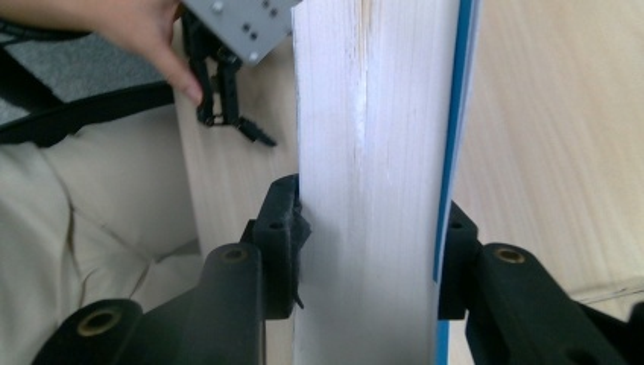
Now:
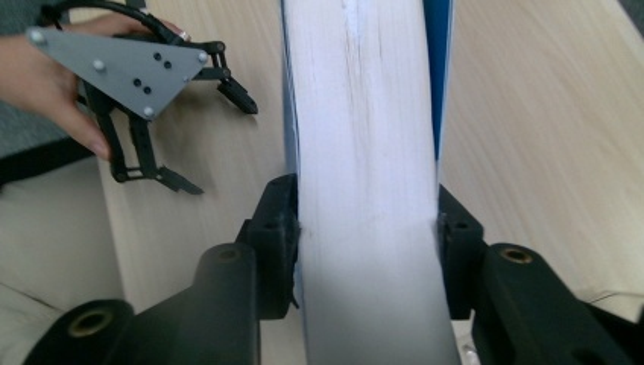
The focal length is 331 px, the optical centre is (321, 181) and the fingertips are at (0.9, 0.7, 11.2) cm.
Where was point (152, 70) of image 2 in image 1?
[260, 17]
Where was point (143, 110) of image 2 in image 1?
[249, 55]
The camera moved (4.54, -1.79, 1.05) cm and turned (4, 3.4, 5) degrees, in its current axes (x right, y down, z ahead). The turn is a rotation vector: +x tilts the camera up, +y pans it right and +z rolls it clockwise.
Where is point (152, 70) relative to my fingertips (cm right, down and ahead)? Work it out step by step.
Same point in image 1: (260, 17)
Lens distortion: small
Without the rotation = (260, 17) rotated by (-4, -3.4, -5) degrees = (229, 49)
Shift in x = 229 − 152 = 77 px
Pixels from centre = 229 − 321 = -92 px
Depth = (focal length × move right − pixels from centre × move ahead) / shift = (331 × 4.54 − (-92) × 1.05) / 77 = (1502.74 − (-96.6)) / 77 = 1599.34 / 77 = 20.8 cm
Right of the camera = (x − centre x) × depth / focal length = (152 − 321) × 20.8 / 331 = -10.6 cm
Down from the camera = (y − centre y) × depth / focal length = (70 − 181) × 20.8 / 331 = -7.0 cm
Offset = (right, down, depth) − fingertips = (-10.6, -7.0, 20.8) − (0.9, 0.7, 11.2) = (-11.5, -7.7, 9.6) cm
Between the fingers? no
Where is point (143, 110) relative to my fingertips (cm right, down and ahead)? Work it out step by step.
Same point in image 1: (249, 55)
Lens distortion: small
Without the rotation = (249, 55) rotated by (-4, -3.4, -5) degrees = (220, 87)
Shift in x = 220 − 143 = 77 px
Pixels from centre = 220 − 321 = -101 px
Depth = (focal length × move right − pixels from centre × move ahead) / shift = (331 × 4.54 − (-101) × 1.05) / 77 = (1502.74 − (-106.05)) / 77 = 1608.79 / 77 = 20.9 cm
Right of the camera = (x − centre x) × depth / focal length = (143 − 321) × 20.9 / 331 = -11.2 cm
Down from the camera = (y − centre y) × depth / focal length = (110 − 181) × 20.9 / 331 = -4.5 cm
Offset = (right, down, depth) − fingertips = (-11.2, -4.5, 20.9) − (0.9, 0.7, 11.2) = (-12.1, -5.2, 9.7) cm
Between the fingers? no
